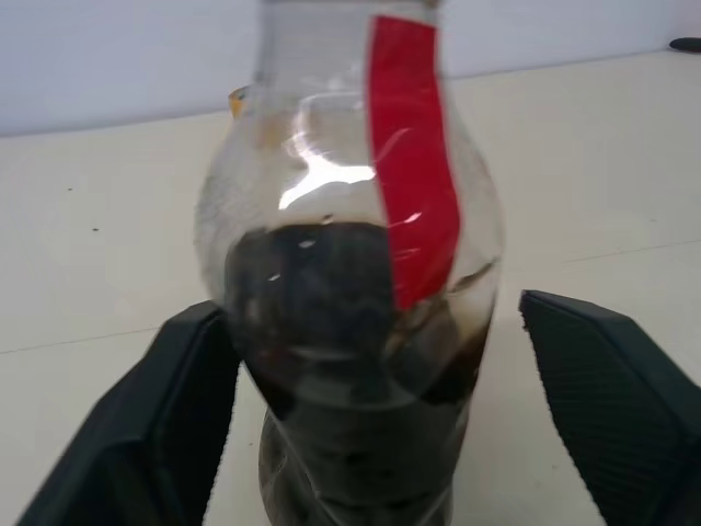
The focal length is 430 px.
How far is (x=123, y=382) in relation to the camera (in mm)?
62

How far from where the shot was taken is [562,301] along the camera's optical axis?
0.087 metres

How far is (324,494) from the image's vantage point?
80 mm

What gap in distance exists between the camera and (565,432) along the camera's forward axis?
0.270 feet

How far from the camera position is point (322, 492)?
8.0 cm

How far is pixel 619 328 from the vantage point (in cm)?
7.3

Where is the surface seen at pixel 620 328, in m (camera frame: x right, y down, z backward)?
(0.046, 0.011, -0.073)

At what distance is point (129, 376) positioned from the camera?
2.50 inches

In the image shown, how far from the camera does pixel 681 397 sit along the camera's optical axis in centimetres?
6.2

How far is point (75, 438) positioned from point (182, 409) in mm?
14

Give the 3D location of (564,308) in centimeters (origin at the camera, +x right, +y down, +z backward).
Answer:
(4.2, 0.9, -8.4)

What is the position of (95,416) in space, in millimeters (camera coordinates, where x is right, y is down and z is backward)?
(-36, 21, -60)

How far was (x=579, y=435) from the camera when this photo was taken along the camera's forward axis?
78mm
